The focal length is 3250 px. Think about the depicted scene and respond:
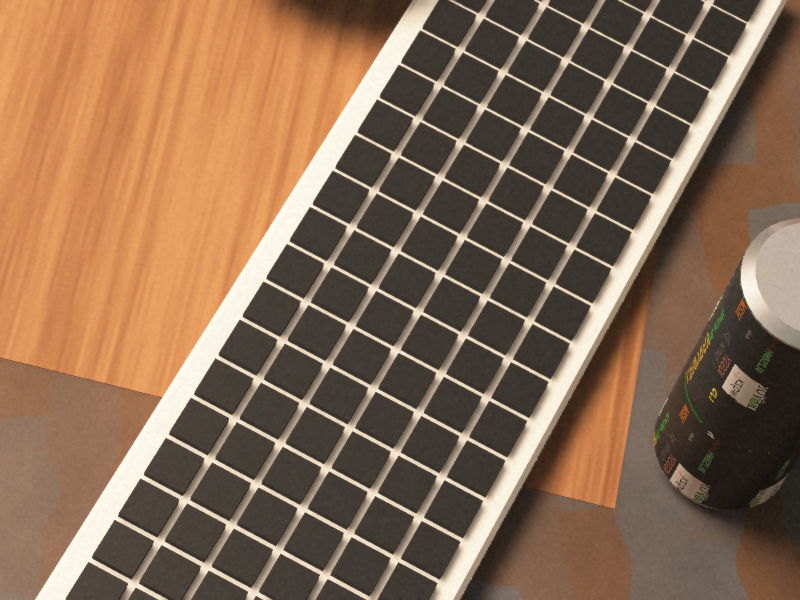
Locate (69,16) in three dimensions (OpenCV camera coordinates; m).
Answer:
(-0.129, -0.111, 1.270)

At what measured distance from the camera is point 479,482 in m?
1.182

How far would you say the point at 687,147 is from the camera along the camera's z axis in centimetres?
127.3

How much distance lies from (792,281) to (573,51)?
0.210 metres

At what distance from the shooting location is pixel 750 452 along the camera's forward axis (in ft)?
3.829

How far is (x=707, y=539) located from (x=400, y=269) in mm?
153

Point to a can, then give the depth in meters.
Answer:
[740, 385], 1.135 meters

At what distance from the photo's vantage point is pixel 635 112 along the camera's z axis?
1273mm

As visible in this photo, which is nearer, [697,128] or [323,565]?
[323,565]

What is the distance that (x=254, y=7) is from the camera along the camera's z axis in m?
1.287

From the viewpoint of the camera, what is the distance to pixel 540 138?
1.259 meters

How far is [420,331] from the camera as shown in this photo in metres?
1.209

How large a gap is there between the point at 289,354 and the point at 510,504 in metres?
0.098

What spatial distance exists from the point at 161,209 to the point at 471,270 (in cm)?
12.0

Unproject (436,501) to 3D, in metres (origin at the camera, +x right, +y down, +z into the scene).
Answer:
(0.013, 0.073, 1.176)

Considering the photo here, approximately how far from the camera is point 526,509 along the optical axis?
120.0 cm

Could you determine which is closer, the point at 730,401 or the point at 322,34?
the point at 730,401
